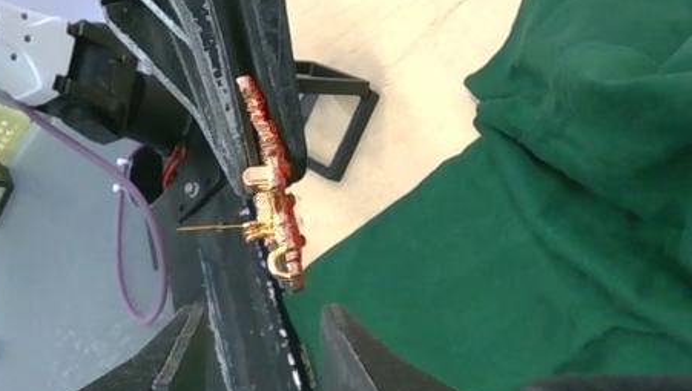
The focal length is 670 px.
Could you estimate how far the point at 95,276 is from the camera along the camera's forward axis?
679 millimetres

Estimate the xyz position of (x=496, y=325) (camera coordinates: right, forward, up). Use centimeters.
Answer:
(7.8, 36.7, -6.8)

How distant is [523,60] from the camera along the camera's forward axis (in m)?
0.341

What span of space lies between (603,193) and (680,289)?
0.049 metres

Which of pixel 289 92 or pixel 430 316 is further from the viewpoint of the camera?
pixel 430 316

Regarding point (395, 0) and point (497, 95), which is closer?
point (497, 95)

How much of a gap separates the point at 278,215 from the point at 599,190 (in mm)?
208

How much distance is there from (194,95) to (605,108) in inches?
5.90

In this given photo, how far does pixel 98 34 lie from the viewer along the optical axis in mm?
526

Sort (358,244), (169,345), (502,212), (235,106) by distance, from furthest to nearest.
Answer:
(358,244)
(502,212)
(235,106)
(169,345)

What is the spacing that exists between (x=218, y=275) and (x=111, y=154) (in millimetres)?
265

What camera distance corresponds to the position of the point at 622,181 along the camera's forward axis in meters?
0.287

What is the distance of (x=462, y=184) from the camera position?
15.86 inches

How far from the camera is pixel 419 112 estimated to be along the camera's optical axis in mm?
444

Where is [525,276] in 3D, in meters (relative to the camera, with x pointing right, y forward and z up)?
(0.092, 0.362, -0.042)

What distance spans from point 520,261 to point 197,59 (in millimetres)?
258

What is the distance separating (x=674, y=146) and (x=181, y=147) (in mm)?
461

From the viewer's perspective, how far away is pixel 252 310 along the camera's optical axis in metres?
0.504

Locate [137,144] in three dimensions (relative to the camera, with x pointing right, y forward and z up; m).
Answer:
(-0.222, 0.687, 0.054)

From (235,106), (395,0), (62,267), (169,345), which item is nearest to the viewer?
(169,345)

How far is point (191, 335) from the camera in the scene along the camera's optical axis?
0.111 metres

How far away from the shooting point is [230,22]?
0.145m

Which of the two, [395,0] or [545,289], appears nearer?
[545,289]
